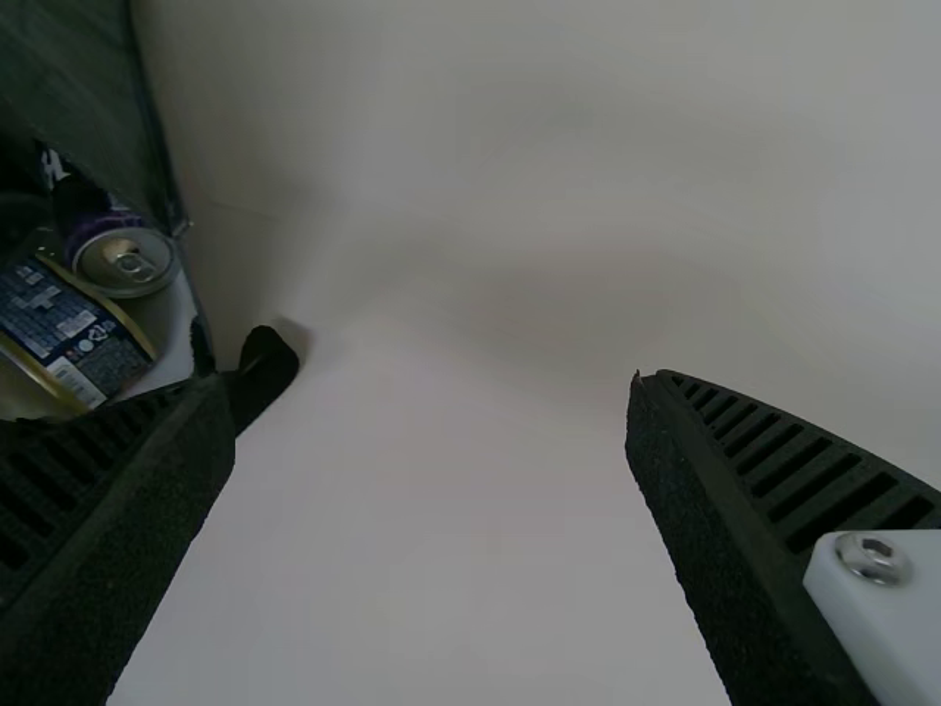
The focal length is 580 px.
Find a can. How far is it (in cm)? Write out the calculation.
Location: (69, 337)
Endpoints: (29, 374), (96, 293)
Apparent span = √((96 − 29)² + (374 − 293)²) = 105 px
Real span ≈ 4.9 cm
Depth = focal length × real span ÷ apparent span = 580 × 4.9 ÷ 105 = 27.1 cm
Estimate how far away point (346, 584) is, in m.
0.260
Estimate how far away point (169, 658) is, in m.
0.271
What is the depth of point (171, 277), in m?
0.343
